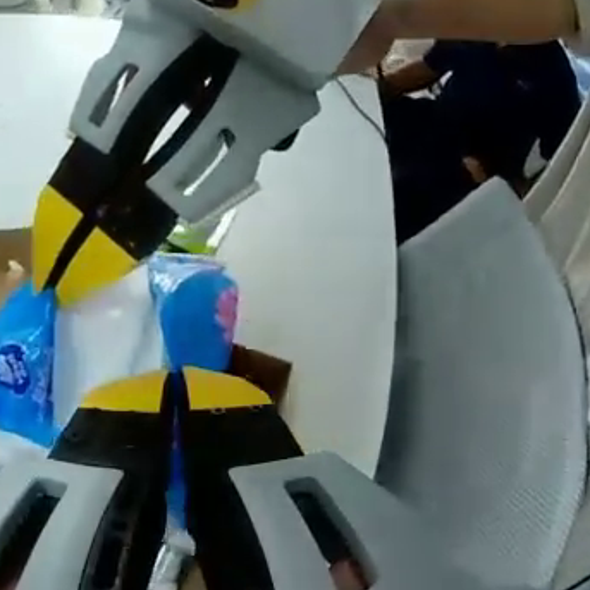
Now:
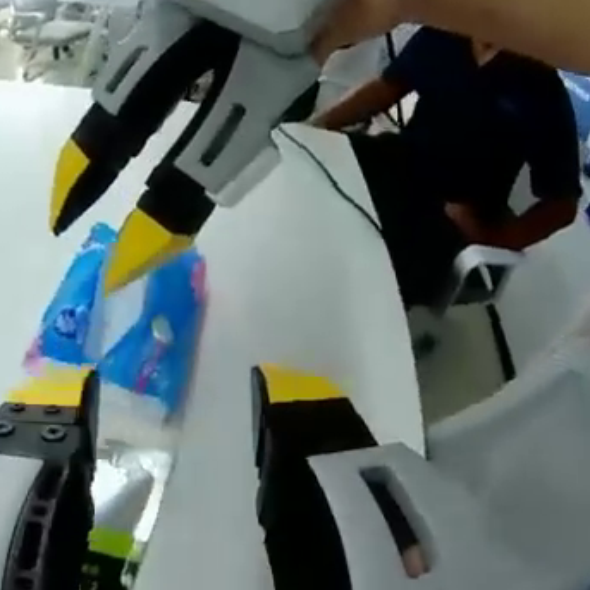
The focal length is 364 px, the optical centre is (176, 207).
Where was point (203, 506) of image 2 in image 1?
[253, 234]
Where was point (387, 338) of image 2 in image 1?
[377, 186]
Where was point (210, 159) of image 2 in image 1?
moved
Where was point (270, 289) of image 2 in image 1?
[303, 145]
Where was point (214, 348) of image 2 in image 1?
[266, 164]
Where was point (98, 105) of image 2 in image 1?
moved
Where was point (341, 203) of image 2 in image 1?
[360, 116]
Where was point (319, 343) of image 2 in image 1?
[330, 175]
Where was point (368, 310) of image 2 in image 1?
[366, 170]
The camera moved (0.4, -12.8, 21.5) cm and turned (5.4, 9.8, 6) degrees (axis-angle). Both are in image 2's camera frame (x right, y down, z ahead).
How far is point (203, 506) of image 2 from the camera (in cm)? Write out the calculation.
Same point in image 1: (253, 234)
Lens distortion: too large to triangulate
Depth by eye ≈ 17.0 cm
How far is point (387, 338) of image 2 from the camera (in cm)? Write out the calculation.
Same point in image 1: (377, 186)
Lens distortion: too large to triangulate
Depth by eye ≈ 27.4 cm
